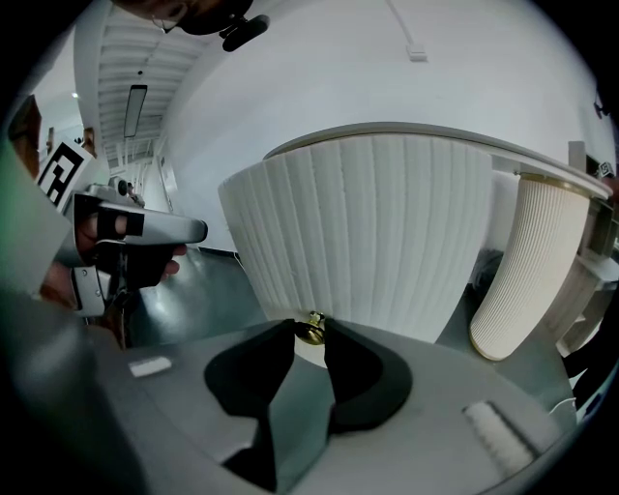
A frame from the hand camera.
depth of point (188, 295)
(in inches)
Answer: 46.6in
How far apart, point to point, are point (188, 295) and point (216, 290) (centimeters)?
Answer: 36.4cm
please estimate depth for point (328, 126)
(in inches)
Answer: 26.1in
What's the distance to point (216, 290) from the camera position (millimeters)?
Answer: 1187mm
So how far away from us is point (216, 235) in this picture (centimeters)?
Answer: 171.4cm
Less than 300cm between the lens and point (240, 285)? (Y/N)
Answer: Y
